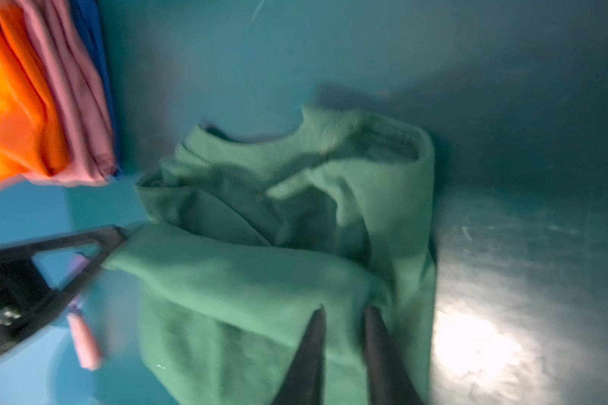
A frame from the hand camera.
In which direction and by how much should the end effector translate sideways to align with the green cloth seen at column 290, row 225? Measure in metres.
left by 0.030 meters

Give me the range from the camera to the green cloth seen at column 290, row 225. Measure in metres.
0.166 meters

